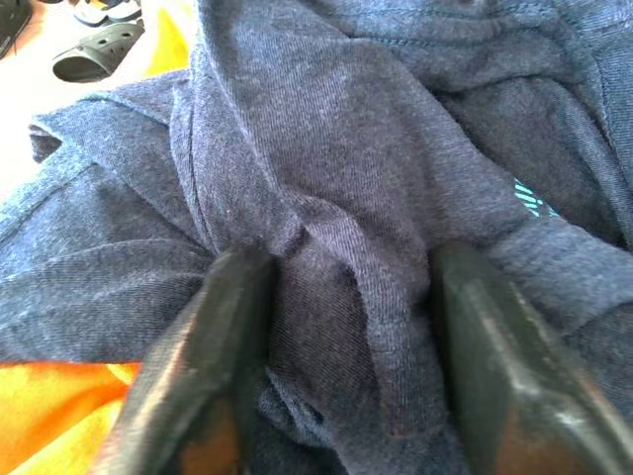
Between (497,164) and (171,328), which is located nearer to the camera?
(171,328)

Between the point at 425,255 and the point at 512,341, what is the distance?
3.1 cm

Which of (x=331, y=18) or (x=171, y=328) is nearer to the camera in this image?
(x=171, y=328)

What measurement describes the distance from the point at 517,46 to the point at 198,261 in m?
0.105

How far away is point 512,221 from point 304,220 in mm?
49

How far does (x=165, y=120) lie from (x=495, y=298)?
3.81 inches

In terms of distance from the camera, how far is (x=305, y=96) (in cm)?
9.7

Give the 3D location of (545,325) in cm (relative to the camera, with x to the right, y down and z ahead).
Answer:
(3.7, 1.5, 6.5)

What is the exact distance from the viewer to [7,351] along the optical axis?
0.285ft

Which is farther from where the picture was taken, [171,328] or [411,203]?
[411,203]

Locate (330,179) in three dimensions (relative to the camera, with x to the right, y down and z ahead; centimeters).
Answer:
(0.3, -1.2, 9.2)

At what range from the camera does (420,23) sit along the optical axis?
0.358 feet

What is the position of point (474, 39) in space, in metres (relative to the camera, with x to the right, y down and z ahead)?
(0.043, -0.052, 0.110)

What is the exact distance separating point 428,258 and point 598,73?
0.075 metres

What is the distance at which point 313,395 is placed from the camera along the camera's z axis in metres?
0.081

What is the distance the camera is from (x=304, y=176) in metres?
0.092

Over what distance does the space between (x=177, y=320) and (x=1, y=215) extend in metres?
0.070

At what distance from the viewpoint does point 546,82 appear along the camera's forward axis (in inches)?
4.51

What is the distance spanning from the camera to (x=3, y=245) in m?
0.103

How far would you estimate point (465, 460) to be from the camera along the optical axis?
7.1 centimetres

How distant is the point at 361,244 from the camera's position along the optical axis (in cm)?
8.3
